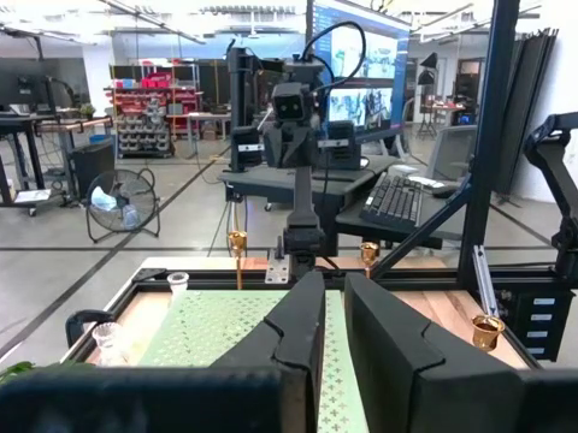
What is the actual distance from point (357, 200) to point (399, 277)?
0.31 meters

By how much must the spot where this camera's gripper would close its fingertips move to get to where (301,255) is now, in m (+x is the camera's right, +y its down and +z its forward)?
(0.012, 0.056, 0.646)

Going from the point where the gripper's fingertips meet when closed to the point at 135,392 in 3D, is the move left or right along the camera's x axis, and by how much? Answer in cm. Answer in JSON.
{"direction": "left", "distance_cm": 2.7}

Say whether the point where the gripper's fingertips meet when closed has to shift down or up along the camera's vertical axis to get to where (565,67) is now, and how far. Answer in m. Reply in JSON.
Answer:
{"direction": "up", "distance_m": 1.044}

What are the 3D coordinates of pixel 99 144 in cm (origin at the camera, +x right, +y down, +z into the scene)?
(-153.6, -58.1, 319.5)

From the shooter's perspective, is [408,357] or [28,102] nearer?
[408,357]

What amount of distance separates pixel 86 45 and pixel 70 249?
9.078ft

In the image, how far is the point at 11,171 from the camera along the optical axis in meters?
3.37

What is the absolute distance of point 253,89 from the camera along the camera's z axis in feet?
3.56

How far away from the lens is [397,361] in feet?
0.21

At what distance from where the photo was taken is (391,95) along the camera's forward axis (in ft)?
4.17

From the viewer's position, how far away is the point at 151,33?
4312 millimetres

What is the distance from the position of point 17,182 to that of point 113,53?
6.083 ft

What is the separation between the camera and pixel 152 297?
72.7 centimetres

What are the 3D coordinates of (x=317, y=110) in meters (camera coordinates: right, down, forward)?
(0.040, -0.150, 0.552)

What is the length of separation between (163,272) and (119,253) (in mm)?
1987

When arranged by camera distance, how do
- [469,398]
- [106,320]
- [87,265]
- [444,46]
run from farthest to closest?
[444,46] > [87,265] > [106,320] > [469,398]

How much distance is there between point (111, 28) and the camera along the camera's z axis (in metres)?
4.25

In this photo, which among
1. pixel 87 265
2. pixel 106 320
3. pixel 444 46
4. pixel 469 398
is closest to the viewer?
pixel 469 398

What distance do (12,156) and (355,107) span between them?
11.246 feet

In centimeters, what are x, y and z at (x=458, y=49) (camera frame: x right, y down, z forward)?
(172.8, -170.3, 392.4)

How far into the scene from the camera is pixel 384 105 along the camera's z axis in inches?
48.61

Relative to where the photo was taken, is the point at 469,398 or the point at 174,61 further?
the point at 174,61

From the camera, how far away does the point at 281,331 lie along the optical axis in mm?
71

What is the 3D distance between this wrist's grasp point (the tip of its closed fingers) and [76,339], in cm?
64.6

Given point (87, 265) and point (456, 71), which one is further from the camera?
point (456, 71)

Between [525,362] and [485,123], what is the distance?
1.312ft
